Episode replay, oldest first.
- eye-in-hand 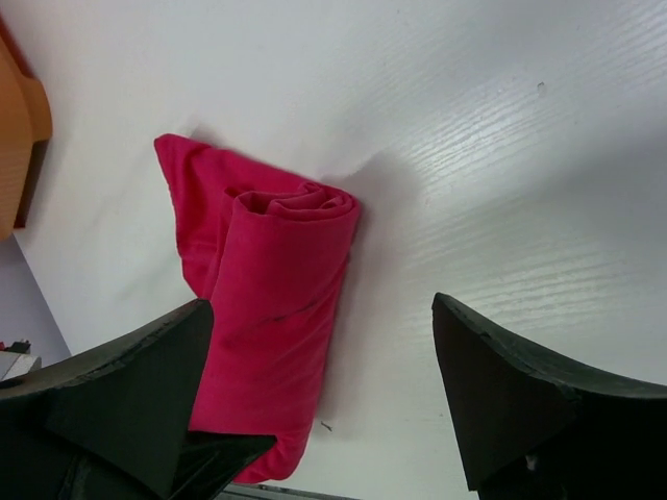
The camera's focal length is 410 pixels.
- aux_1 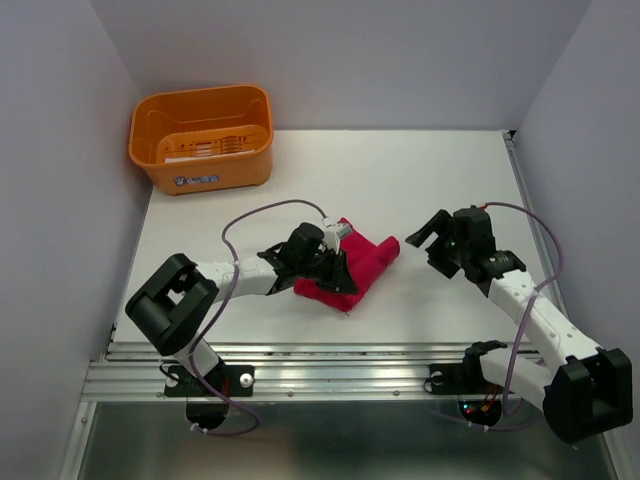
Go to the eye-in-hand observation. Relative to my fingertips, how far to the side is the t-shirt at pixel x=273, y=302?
Left: 3.0 centimetres
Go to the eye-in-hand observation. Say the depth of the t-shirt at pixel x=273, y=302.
23.6 centimetres
